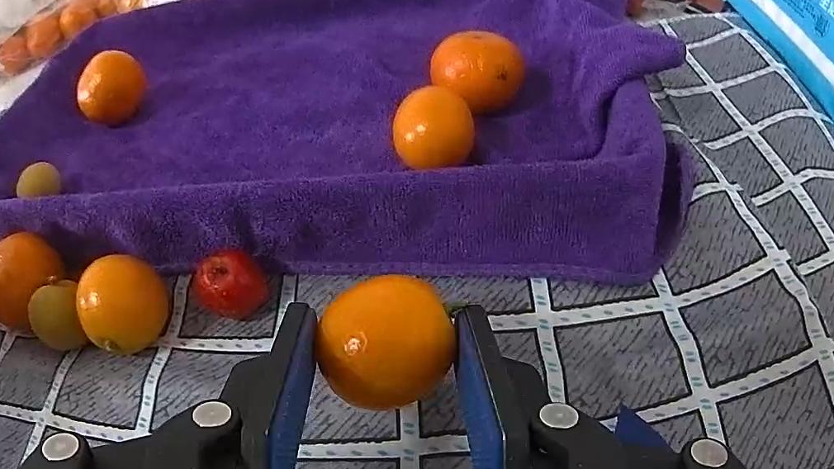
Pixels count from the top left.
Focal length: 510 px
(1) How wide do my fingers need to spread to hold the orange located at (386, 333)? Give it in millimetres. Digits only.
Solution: 31
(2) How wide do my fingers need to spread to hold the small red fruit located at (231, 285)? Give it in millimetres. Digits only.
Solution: 24
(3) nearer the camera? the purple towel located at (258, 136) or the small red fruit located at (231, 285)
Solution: small red fruit
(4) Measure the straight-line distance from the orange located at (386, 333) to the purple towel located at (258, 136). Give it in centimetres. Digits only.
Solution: 15.1
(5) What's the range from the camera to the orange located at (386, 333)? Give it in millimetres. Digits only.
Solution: 106
